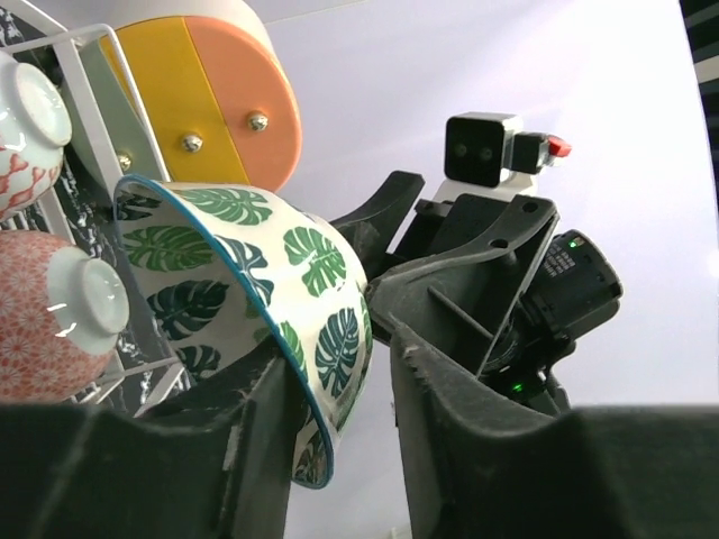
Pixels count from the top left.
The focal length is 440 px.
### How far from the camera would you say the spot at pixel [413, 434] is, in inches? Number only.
3.7

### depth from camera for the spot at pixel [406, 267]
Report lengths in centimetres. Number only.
17.5

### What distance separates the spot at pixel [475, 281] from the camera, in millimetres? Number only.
213

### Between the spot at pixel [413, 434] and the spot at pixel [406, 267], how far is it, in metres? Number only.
0.089

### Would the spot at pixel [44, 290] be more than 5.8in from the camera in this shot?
yes

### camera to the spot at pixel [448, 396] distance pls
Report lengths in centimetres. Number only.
8.2

